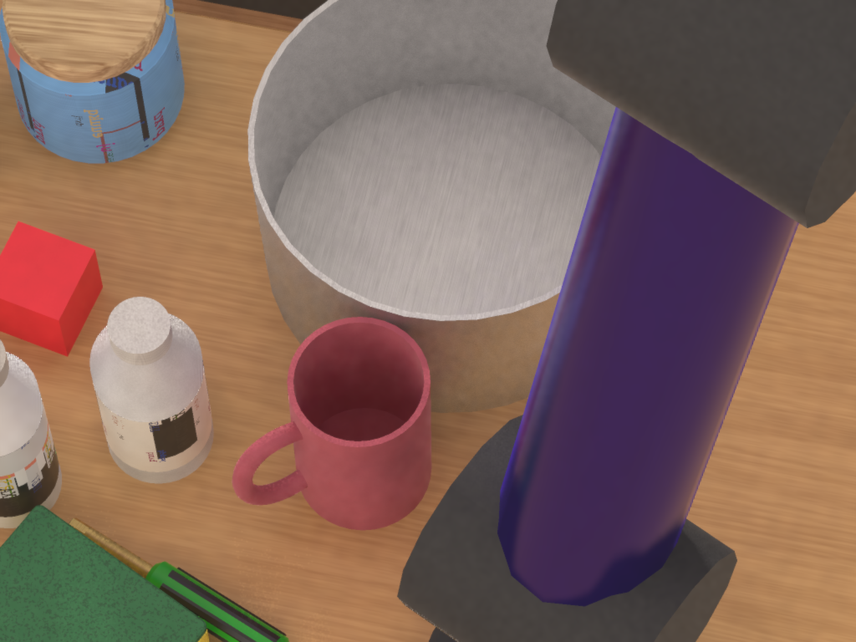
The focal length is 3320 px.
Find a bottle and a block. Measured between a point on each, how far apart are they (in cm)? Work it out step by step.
Bottle: pixel (151, 392), depth ~ 159.0 cm
Block: pixel (47, 287), depth ~ 167.7 cm
Difference across the image ~ 7.9 cm
Depth difference = 167.7 - 159.0 = 8.7 cm
Total distance = sqrt(difference across the image**2 + depth difference**2) = sqrt(7.9**2 + 8.7**2) = 11.8 cm
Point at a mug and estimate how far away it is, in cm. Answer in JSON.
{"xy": [353, 403], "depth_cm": 168.4}
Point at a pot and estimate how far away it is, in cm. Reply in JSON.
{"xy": [426, 181], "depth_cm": 174.6}
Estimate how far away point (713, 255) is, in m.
1.22
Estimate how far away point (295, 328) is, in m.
1.70
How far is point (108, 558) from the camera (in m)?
1.62
